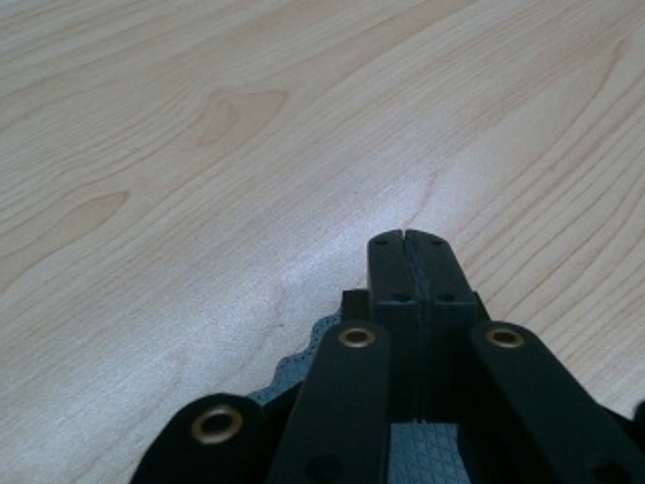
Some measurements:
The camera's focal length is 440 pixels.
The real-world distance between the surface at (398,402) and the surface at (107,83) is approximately 16 cm.
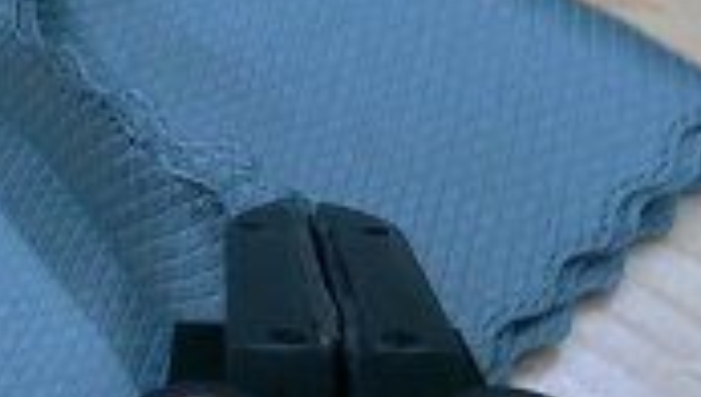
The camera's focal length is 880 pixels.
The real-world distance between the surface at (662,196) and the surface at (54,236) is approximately 10 cm.
